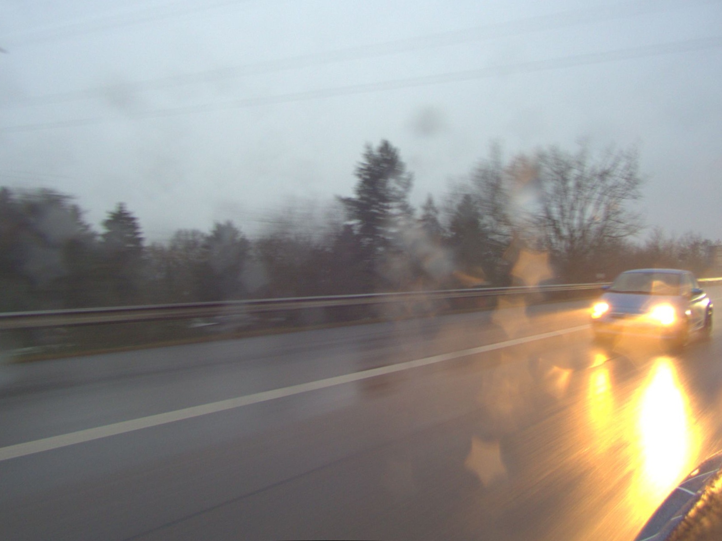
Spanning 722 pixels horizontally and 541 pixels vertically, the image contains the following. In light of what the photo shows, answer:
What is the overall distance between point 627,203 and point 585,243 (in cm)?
535

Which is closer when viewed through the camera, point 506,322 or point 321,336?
point 321,336

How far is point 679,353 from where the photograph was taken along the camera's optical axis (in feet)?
27.2

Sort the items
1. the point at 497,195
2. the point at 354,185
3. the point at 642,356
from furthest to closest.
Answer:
the point at 354,185
the point at 497,195
the point at 642,356

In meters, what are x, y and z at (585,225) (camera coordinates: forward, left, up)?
(40.25, -19.37, 3.78)

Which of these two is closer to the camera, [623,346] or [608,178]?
[623,346]

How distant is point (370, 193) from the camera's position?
54.9m

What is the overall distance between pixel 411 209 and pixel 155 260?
45418 mm

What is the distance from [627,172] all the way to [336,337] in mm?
38039

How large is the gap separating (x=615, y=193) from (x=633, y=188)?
1339 millimetres

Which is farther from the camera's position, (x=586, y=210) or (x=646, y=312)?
(x=586, y=210)

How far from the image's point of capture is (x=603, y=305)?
972cm

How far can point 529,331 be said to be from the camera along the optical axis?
418 inches

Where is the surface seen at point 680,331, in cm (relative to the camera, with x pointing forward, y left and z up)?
(902, -608, -111)

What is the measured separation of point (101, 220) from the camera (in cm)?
7611

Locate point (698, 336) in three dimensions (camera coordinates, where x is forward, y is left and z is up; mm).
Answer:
(9897, -7037, -1330)

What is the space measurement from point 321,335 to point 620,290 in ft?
20.8

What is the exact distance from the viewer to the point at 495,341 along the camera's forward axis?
29.6 ft

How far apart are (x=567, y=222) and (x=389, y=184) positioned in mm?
23671

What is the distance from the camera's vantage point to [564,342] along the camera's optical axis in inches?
355

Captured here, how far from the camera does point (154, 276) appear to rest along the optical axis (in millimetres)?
13537

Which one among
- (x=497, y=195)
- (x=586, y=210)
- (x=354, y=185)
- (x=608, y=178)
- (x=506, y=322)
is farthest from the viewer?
(x=354, y=185)

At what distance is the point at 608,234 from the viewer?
36.7 meters
